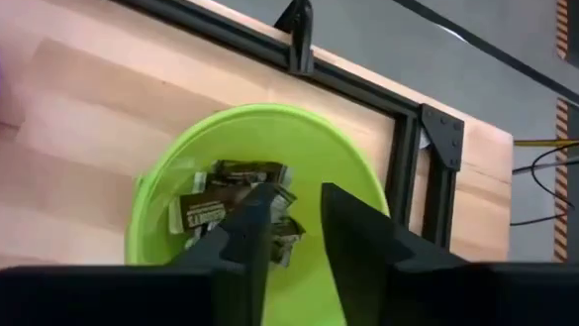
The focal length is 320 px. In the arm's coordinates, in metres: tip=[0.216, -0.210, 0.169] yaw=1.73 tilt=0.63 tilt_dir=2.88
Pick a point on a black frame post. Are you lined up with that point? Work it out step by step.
Black frame post: pixel (296, 29)
Spot straight below the gripper: (224, 209)
Gap right in the picture ≈ 0.059 m
Gap up in the picture ≈ 0.169 m
Picture right, in the arm's axes = (cos(yaw), sin(yaw)) = (cos(1.73), sin(1.73)) = (-0.159, 0.987)
Picture up, in the arm's axes = (-sin(yaw), cos(yaw)) = (-0.987, -0.159)
Move = gap right × picture right + gap up × picture up = 0.059 × (-0.159, 0.987) + 0.169 × (-0.987, -0.159) = (-0.176, 0.031) m
Target = tip + move = (0.216, -0.210) + (-0.176, 0.031) = (0.040, -0.179) m
Length of the move = √((-0.176)² + 0.031²) = 0.179 m
Lined up (within 0.02 m)? 0.179 ≥ 0.02, so no
